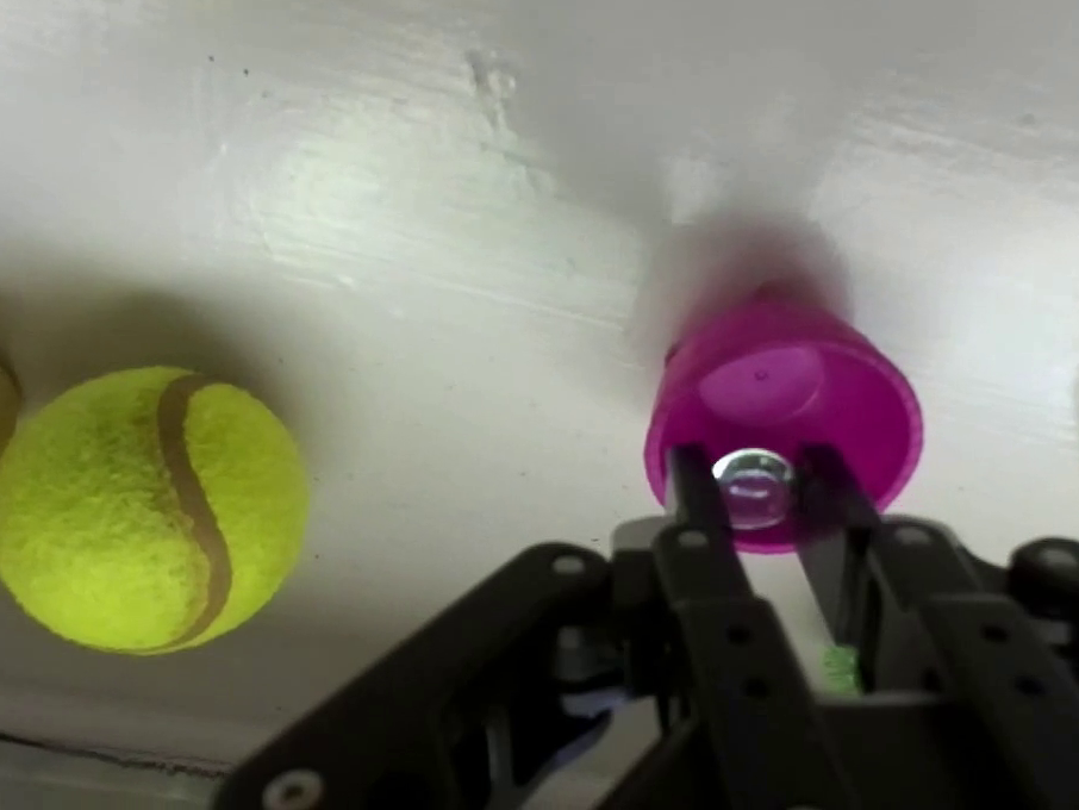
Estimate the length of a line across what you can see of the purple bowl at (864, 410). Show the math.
Physical size ≈ 5.3 cm
Edges: (657, 399), (917, 406)
Apparent size = √((917 − 657)² + (406 − 399)²) = 260 px
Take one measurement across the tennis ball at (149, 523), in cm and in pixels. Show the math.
Physical size ≈ 6.2 cm
Edges: (131, 369), (165, 655)
Apparent size = √((165 − 131)² + (655 − 369)²) = 288 px
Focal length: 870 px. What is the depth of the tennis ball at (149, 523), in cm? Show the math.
Depth = focal length × physical size ÷ apparent size = 870 × 6.2 ÷ 288 = 18.7 cm
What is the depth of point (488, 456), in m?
0.232
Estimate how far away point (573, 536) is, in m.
0.248
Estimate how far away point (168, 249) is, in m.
0.198
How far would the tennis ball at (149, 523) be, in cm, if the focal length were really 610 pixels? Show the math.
Depth = focal length × physical size ÷ apparent size = 610 × 6.2 ÷ 288 = 13.1 cm
